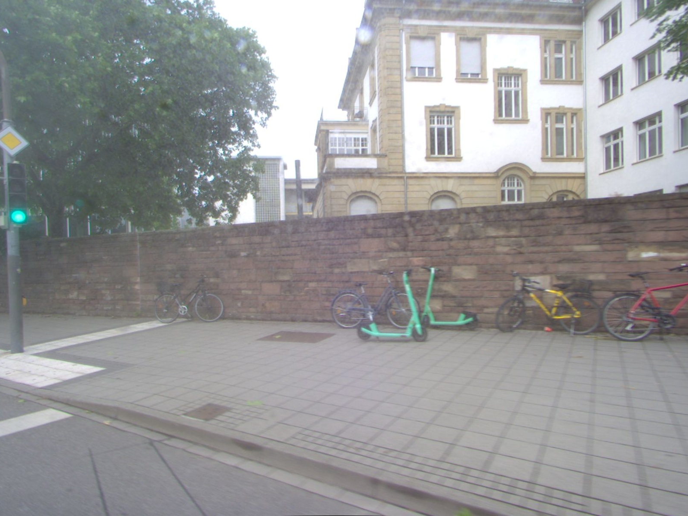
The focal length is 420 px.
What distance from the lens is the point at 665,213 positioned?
7039 millimetres

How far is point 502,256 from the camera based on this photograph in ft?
26.1

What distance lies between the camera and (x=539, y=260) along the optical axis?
25.3 ft

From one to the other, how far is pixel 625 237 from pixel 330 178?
17406 mm

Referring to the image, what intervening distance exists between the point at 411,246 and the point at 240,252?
4.21 metres

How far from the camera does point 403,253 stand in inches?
341

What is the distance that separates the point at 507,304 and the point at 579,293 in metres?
1.16

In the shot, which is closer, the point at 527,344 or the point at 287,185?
the point at 527,344

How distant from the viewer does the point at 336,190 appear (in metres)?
23.3

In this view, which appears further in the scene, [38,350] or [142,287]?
[142,287]

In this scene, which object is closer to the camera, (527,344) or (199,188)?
(527,344)

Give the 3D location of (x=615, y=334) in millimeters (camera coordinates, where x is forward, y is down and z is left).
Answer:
(6427, 1114, -4082)

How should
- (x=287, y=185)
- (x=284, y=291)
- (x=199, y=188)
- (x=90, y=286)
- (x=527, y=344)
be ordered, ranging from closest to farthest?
(x=527, y=344) → (x=284, y=291) → (x=90, y=286) → (x=199, y=188) → (x=287, y=185)

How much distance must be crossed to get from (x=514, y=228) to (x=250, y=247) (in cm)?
583

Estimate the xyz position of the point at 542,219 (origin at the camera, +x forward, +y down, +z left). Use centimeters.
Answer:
(769, -66, -358)

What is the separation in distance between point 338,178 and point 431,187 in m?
5.24

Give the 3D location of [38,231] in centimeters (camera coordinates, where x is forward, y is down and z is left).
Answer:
(1503, -93, 1101)

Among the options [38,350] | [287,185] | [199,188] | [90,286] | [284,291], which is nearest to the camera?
[38,350]

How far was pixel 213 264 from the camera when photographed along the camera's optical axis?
1050 cm

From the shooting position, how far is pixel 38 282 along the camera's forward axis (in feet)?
44.0

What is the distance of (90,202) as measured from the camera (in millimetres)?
16874

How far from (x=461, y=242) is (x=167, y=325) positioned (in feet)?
22.5

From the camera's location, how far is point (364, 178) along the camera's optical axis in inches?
924
